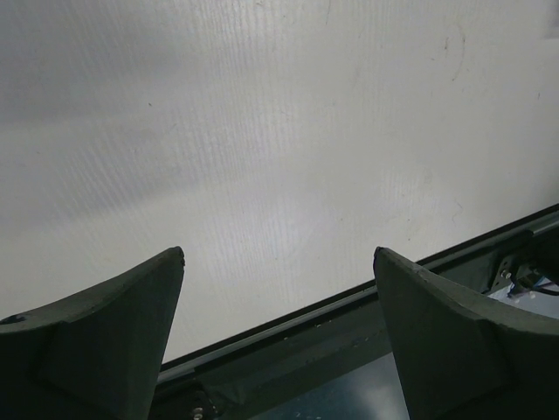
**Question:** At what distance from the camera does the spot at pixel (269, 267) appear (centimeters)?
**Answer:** Roughly 30.8 cm.

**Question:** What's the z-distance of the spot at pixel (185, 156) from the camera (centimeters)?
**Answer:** Roughly 22.5 cm.

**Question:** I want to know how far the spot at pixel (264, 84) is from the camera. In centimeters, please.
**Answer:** Roughly 21.9 cm.

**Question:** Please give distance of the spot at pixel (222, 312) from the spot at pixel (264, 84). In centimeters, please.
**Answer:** Roughly 20.4 cm.

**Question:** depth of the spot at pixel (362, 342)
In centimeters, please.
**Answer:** Roughly 43.9 cm.

